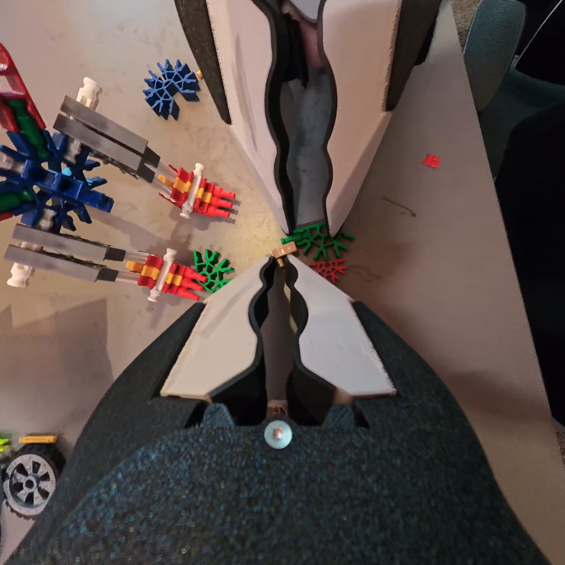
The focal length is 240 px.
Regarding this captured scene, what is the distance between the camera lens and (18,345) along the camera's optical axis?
169 millimetres

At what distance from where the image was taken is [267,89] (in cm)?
10.0

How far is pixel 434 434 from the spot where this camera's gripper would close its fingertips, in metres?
0.12

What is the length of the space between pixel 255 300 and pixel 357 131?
8.1 cm

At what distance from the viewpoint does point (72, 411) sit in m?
0.16

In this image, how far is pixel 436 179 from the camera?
14.7cm

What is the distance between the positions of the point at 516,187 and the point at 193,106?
231 mm

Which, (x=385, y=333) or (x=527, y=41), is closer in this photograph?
(x=385, y=333)

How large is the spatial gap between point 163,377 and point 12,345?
0.623 feet

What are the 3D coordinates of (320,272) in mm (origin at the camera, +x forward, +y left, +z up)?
(150, -24, 6)

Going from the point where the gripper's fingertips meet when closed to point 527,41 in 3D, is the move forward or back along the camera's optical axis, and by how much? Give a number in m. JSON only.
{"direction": "forward", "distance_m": 0.356}

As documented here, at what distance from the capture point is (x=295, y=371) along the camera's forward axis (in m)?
0.08

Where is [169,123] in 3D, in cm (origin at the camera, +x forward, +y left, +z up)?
(16.6, 7.9, 11.1)

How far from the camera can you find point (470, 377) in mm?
140

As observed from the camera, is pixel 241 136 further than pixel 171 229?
No

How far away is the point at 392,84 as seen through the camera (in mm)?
85

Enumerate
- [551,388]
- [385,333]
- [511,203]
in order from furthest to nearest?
[511,203], [551,388], [385,333]

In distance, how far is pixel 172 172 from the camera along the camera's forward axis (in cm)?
13.5

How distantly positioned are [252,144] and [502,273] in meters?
0.16

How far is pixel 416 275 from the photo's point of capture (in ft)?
0.48

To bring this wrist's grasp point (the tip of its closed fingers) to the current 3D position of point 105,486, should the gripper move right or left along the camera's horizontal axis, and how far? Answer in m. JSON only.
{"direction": "left", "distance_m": 0.033}

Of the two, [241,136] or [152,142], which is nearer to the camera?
[241,136]

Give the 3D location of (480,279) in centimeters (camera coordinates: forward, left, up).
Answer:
(14.2, -11.8, 0.2)

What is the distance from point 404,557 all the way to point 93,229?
21.6 cm

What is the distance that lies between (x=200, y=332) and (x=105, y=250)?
0.207 feet

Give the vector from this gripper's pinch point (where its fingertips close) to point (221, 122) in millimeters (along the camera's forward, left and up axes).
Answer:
(11, 42, 94)

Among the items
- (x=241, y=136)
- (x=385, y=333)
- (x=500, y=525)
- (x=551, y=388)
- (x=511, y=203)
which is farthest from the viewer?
(x=511, y=203)
